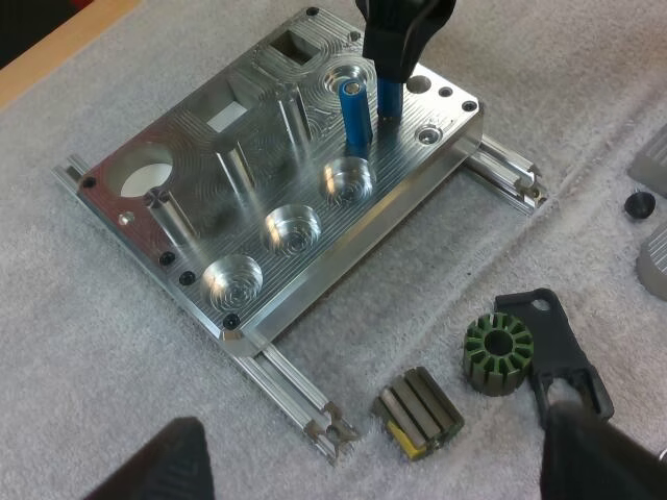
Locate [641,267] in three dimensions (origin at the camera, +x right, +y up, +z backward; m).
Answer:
(0.195, -0.004, -0.422)

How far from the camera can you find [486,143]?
0.47m

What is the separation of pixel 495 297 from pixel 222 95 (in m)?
0.26

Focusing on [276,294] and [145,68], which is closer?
[276,294]

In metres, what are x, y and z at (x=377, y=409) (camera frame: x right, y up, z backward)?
(0.019, -0.090, -0.386)

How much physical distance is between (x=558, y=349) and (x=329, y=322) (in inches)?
5.95

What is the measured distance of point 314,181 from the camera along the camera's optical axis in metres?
0.43

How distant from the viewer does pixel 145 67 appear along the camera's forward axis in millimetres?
596

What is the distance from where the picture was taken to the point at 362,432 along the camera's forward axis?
0.40 metres

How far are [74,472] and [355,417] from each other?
18.6 cm

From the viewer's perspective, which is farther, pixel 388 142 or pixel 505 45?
pixel 505 45

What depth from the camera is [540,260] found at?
0.45m

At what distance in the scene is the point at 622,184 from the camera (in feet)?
1.53

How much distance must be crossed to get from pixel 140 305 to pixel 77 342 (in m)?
0.05

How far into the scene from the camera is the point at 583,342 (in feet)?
1.36

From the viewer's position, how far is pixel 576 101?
20.07 inches

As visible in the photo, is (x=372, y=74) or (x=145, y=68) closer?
(x=372, y=74)

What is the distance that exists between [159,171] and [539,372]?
0.30m

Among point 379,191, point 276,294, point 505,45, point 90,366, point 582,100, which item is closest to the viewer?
point 276,294

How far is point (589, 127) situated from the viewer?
496mm

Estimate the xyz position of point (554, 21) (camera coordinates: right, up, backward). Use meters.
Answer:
(0.181, 0.209, -0.556)

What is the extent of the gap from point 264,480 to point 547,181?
292 millimetres

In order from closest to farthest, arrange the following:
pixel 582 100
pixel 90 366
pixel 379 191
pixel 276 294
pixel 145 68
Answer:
pixel 276 294 < pixel 379 191 < pixel 90 366 < pixel 582 100 < pixel 145 68
